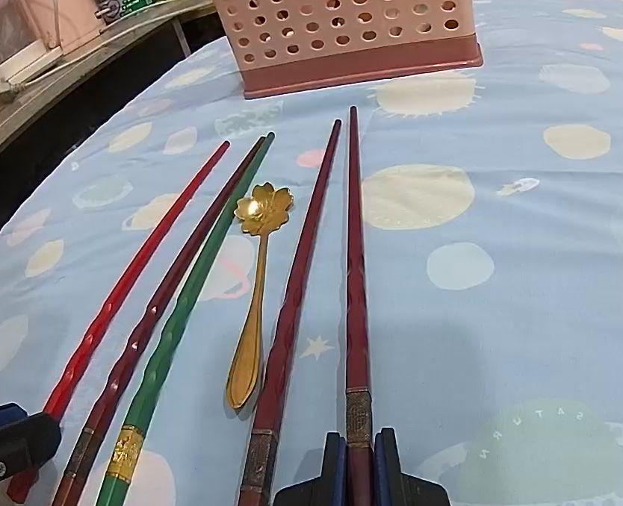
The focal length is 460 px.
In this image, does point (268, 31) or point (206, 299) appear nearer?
point (206, 299)

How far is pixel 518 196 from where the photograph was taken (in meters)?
0.18

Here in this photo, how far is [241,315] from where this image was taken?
174mm

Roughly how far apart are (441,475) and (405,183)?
0.14 meters

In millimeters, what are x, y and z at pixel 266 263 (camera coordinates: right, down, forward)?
(-19, 4, 193)

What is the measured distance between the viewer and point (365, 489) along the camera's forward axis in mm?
105

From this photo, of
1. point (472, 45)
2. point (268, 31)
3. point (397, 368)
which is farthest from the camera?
point (268, 31)

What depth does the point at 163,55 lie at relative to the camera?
0.73m

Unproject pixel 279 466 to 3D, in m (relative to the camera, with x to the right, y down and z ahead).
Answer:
(-0.010, 0.061, 0.123)

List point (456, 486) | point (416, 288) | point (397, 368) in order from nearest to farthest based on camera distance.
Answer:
point (456, 486)
point (397, 368)
point (416, 288)

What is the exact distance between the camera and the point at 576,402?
0.11 meters

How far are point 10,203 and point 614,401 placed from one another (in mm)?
823

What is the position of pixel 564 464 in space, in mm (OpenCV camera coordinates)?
(65, 53, 98)

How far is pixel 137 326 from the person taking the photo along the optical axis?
18.5cm

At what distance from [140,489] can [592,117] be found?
0.27 meters

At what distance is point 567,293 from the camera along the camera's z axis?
0.14 meters

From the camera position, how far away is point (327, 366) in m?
0.14

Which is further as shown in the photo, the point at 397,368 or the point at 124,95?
the point at 124,95

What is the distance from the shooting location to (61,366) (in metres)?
0.19

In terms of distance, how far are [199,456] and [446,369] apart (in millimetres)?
82

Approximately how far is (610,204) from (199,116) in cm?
30.5

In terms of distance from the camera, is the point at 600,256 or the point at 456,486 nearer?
the point at 456,486

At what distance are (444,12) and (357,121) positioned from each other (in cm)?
10.6
